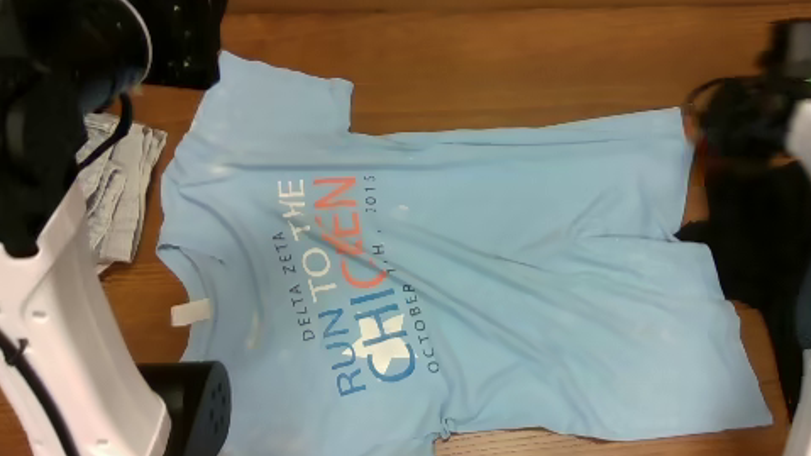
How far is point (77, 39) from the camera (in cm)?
37.6
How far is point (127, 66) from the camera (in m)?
0.41
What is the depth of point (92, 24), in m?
0.39
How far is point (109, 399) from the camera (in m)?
0.40
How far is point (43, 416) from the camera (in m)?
0.39
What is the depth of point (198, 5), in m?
0.43
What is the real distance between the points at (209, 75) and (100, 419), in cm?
20.1
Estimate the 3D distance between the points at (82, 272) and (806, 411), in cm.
54.9
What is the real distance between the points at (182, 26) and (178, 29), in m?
0.003
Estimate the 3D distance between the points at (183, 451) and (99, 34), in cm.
23.6
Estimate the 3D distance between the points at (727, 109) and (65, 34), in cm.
73.7
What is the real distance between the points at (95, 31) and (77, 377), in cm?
17.3
